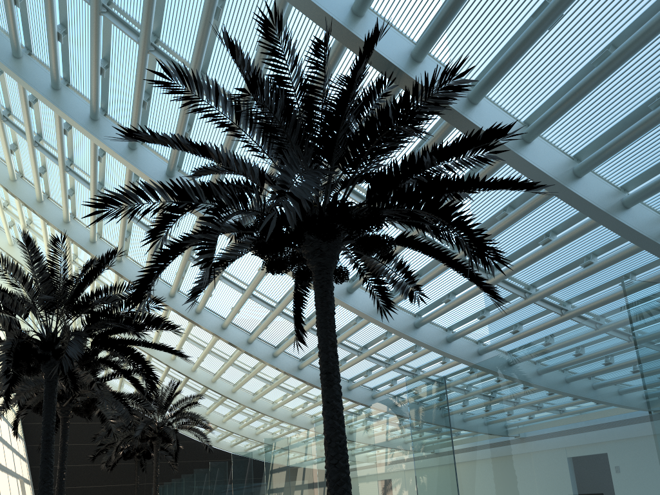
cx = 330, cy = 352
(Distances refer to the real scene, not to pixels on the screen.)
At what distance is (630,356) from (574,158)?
5.28 meters

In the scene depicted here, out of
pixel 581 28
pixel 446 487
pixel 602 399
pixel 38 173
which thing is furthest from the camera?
pixel 581 28

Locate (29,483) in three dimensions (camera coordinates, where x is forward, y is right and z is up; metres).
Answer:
(29.58, -15.83, -6.90)

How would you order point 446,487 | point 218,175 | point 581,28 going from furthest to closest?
point 581,28, point 218,175, point 446,487

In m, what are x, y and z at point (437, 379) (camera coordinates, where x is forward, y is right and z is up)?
(6.34, 1.21, -0.31)

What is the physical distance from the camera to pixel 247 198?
236 inches

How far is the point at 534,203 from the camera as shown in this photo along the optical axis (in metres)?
8.92

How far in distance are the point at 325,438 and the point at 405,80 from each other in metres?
4.86

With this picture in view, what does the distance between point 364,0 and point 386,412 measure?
531 centimetres

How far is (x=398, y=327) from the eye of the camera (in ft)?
44.7

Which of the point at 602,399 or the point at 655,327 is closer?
the point at 655,327

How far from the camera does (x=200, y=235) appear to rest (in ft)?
16.8

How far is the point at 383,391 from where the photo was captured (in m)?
19.0

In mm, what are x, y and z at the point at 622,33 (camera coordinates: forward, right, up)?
(6643, 3463, 3762)

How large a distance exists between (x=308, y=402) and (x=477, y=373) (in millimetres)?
17989

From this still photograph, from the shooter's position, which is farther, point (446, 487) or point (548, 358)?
point (446, 487)

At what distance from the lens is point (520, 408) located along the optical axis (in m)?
5.23

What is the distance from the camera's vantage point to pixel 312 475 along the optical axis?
10.1 meters

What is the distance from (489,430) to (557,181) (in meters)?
4.32

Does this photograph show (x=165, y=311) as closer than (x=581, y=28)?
Yes

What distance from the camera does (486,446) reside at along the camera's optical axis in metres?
5.65

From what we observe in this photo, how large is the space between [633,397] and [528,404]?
3.58 ft

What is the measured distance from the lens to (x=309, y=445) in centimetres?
1027
